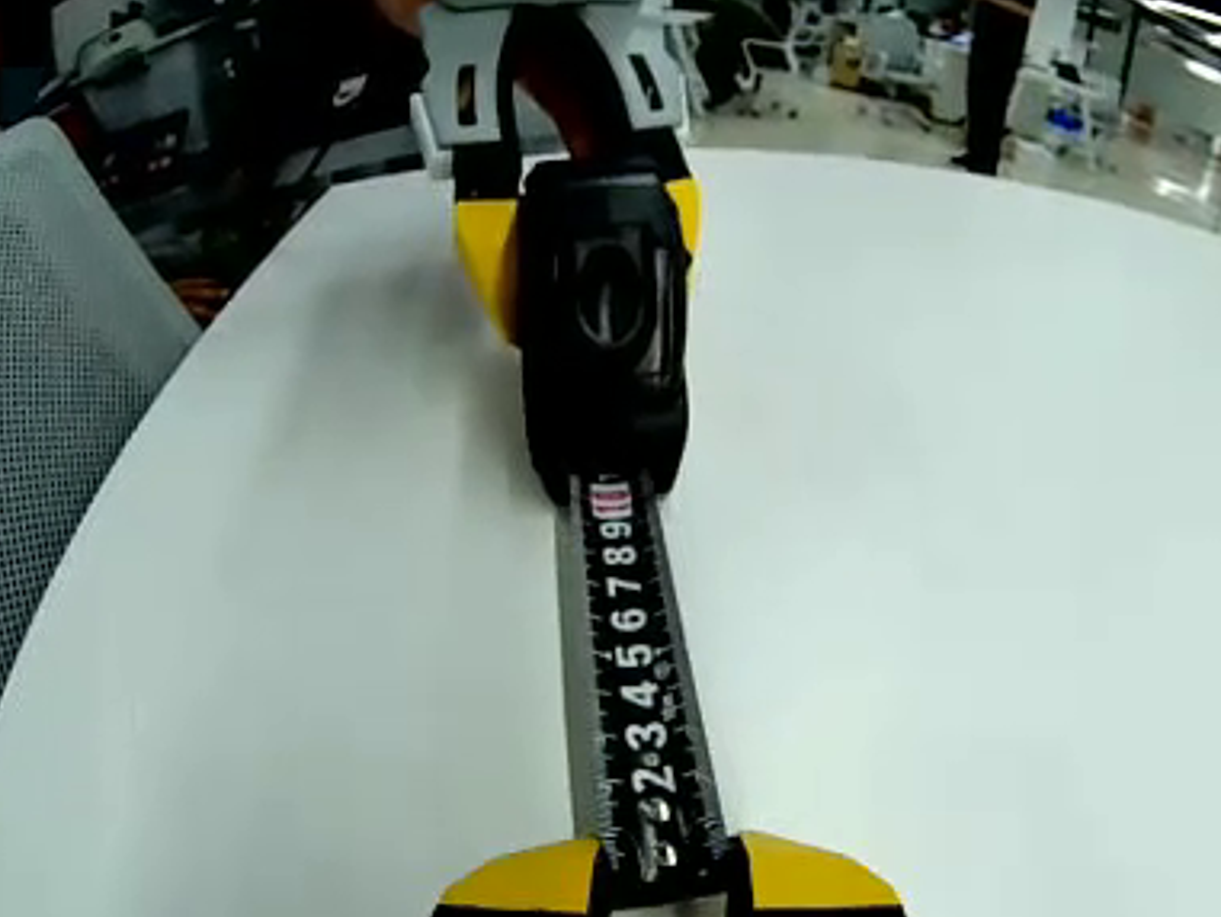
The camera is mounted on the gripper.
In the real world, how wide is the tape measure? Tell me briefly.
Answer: I'd estimate 26mm.
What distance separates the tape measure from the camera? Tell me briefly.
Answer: About 114mm.
